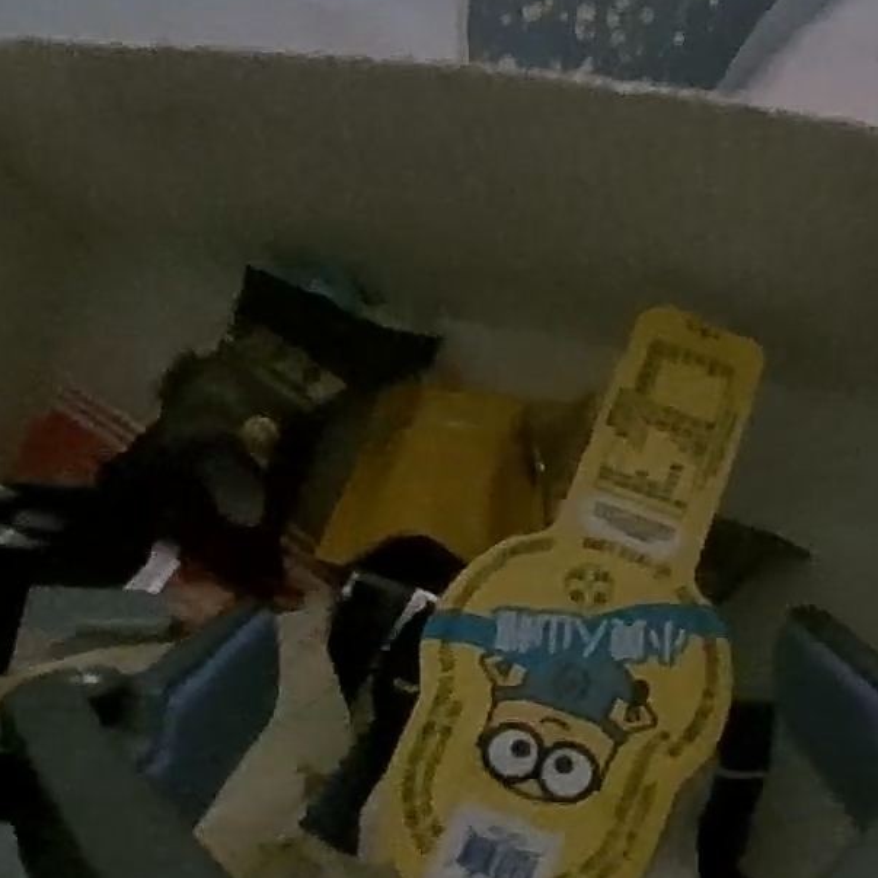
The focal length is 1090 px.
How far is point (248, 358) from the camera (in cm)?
25.2
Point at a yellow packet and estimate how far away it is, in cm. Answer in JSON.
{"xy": [572, 699], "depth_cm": 17.9}
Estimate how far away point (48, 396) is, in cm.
30.9
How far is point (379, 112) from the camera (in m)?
0.201
